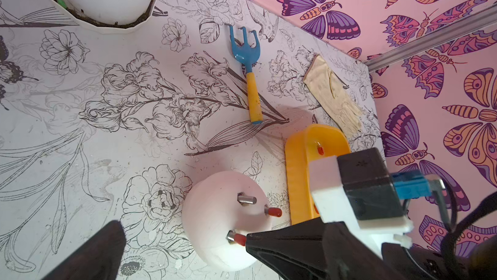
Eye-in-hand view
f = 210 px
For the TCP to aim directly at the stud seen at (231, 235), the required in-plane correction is 0.3 in to the right and 5.0 in down.
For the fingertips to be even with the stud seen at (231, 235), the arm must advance 3.4 in.
